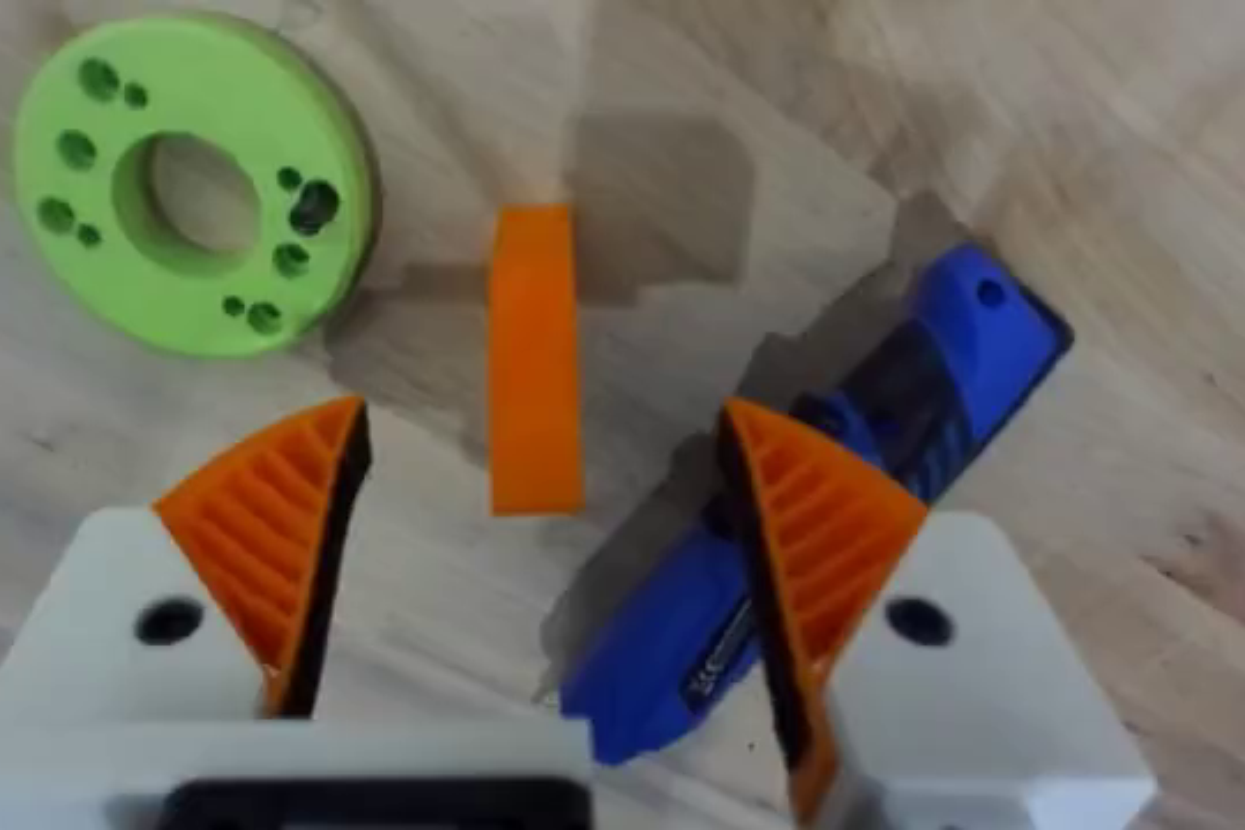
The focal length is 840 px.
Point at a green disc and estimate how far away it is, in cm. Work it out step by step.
Location: (197, 77)
Edges: (17, 184), (372, 184)
Apparent size = 372 - 17 = 355 px
True size ≈ 8.8 cm
Distance = focal length * true size / apparent size = 840 * 8.8 / 355 = 20.8 cm
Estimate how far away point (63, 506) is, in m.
0.285
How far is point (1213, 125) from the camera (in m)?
0.216
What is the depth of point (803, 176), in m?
0.225
